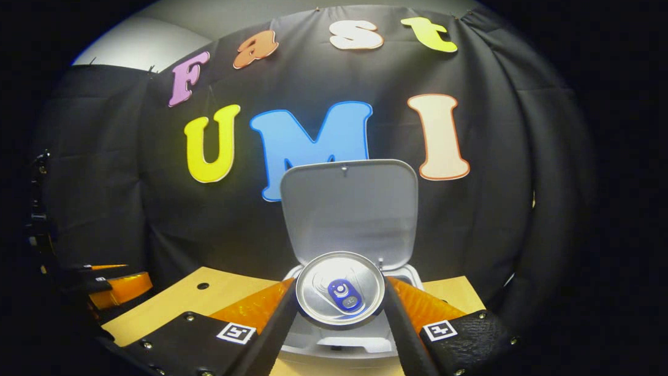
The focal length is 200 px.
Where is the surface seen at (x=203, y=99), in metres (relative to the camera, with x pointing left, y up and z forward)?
(0.532, 0.414, 0.585)

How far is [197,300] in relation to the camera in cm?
42.8

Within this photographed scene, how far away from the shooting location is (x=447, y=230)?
1.713 feet

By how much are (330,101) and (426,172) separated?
0.362 metres

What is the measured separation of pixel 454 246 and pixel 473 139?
393mm

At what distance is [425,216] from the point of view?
1.735 feet

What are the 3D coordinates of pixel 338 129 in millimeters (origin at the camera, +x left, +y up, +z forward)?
(-12, 186, 524)

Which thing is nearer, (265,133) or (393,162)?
(393,162)

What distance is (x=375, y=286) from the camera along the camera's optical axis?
12.2 centimetres

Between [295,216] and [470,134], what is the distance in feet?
1.841

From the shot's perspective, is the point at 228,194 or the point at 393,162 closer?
the point at 393,162

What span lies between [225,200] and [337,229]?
1.649 ft

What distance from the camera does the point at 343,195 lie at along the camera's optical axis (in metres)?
0.258

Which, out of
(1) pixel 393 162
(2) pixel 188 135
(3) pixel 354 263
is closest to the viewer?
(3) pixel 354 263

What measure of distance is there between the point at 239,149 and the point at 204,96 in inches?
14.21

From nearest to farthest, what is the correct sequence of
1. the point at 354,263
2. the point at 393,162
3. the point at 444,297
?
the point at 354,263, the point at 393,162, the point at 444,297

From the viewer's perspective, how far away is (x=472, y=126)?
0.469 metres

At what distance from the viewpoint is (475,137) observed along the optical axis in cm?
47.2

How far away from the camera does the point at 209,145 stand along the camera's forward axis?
0.598 m

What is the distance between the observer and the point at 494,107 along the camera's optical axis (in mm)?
439

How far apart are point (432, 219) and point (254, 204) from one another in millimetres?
555

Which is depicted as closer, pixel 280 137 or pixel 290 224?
pixel 290 224

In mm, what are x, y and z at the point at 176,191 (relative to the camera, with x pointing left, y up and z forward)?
(684, -5, 645)
